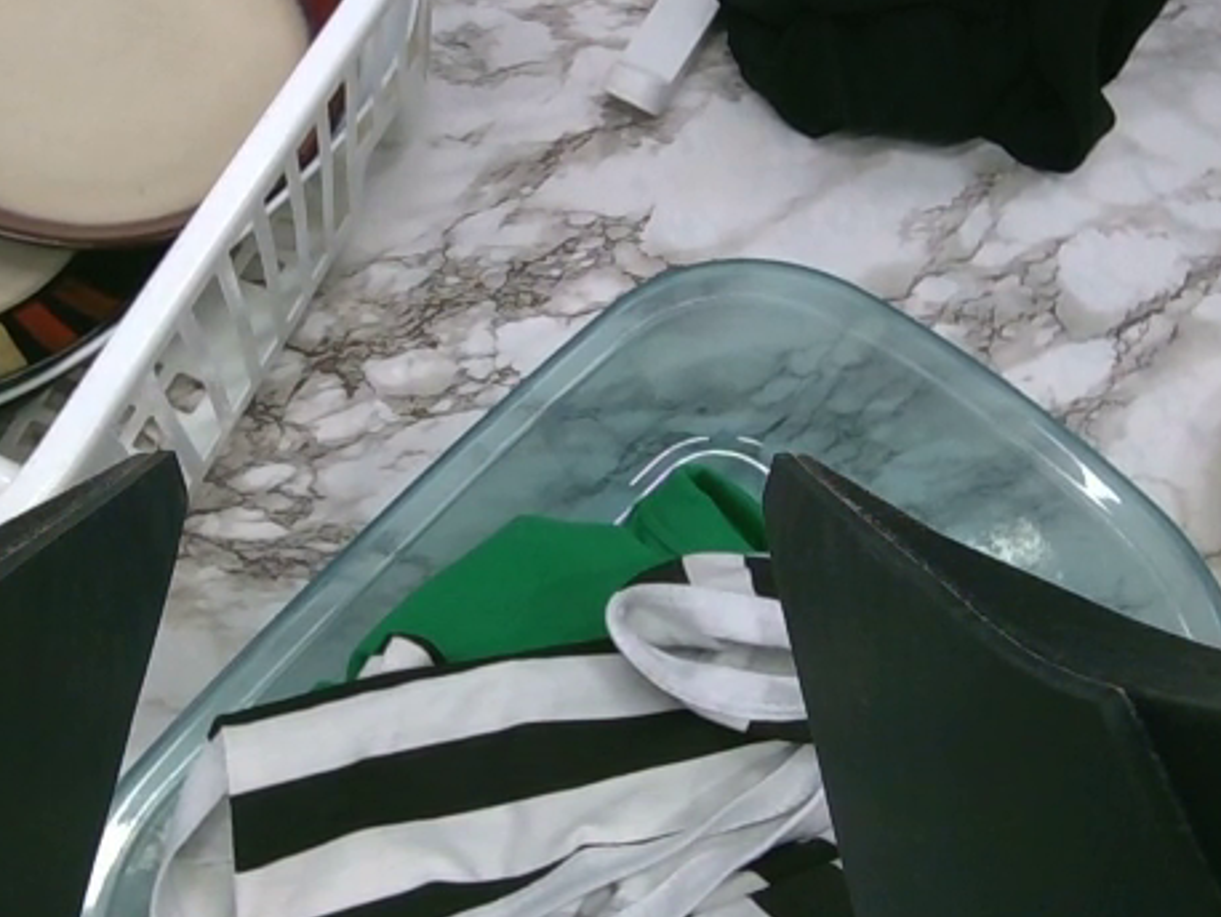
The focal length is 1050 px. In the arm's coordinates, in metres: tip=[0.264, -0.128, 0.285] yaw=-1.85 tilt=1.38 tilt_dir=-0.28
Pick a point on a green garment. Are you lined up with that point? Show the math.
Green garment: pixel (529, 590)
Spot straight below the gripper: (471, 704)
Error right in the image ≈ 0.017 m
Error up in the image ≈ 0.041 m
Image right, in the arm's axes = (cos(yaw), sin(yaw)) = (cos(-1.85), sin(-1.85)) = (-0.276, -0.961)
Image up, in the arm's axes = (-sin(yaw), cos(yaw)) = (0.961, -0.276)
Move = error right × image right + error up × image up = 0.017 × (-0.276, -0.961) + 0.041 × (0.961, -0.276) = (0.035, -0.028) m
New position = tip + move = (0.264, -0.128) + (0.035, -0.028) = (0.299, -0.156) m
Length of the move = √(0.035² + (-0.028)²) = 0.045 m
Lined up (within 0.02 m)? 0.045 ≥ 0.02, so no
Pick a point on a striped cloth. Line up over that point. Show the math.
Striped cloth: pixel (582, 809)
Spot straight below the gripper: (471, 704)
Error right in the image ≈ 0.031 m
Error up in the image ≈ -0.028 m
Image right, in the arm's axes = (cos(yaw), sin(yaw)) = (cos(-1.85), sin(-1.85)) = (-0.276, -0.961)
Image up, in the arm's axes = (-sin(yaw), cos(yaw)) = (0.961, -0.276)
Move = error right × image right + error up × image up = 0.031 × (-0.276, -0.961) + (-0.028) × (0.961, -0.276) = (-0.035, -0.022) m
New position = tip + move = (0.264, -0.128) + (-0.035, -0.022) = (0.229, -0.150) m
Length of the move = √((-0.035)² + (-0.022)²) = 0.041 m
Lined up before the move (within 0.02 m)? 0.041 ≥ 0.02, so no
